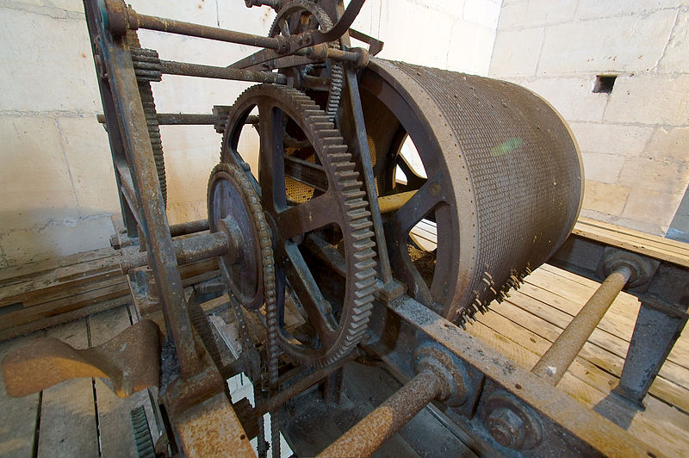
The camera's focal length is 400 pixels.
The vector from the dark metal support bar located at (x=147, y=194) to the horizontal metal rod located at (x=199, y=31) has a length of 1.7 ft.
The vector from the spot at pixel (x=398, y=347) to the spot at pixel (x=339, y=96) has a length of 3.2 ft.
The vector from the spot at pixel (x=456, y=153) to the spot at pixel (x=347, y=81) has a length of 1.6 ft.
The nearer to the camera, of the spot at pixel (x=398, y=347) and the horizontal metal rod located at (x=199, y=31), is the horizontal metal rod located at (x=199, y=31).
